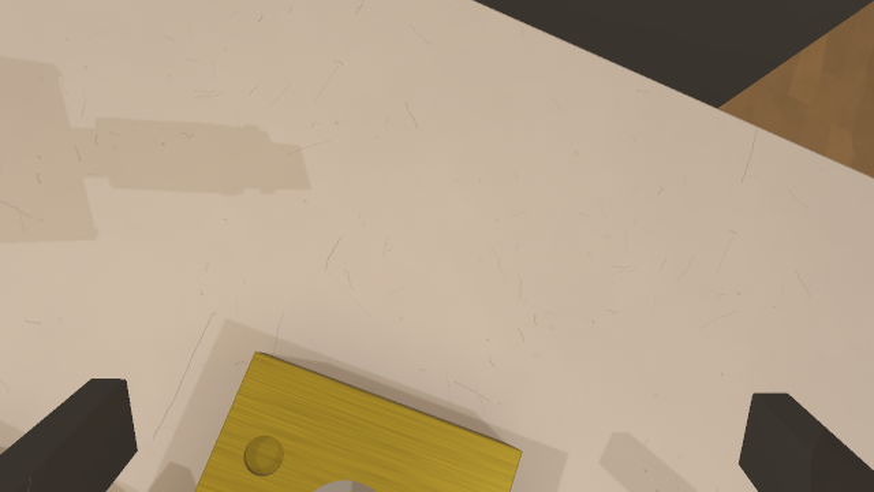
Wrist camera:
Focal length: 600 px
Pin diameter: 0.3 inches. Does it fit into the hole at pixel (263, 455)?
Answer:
yep
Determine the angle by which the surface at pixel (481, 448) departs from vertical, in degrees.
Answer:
90°
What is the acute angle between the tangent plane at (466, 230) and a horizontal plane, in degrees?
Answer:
0°
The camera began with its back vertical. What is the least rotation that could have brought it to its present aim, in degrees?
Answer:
76°
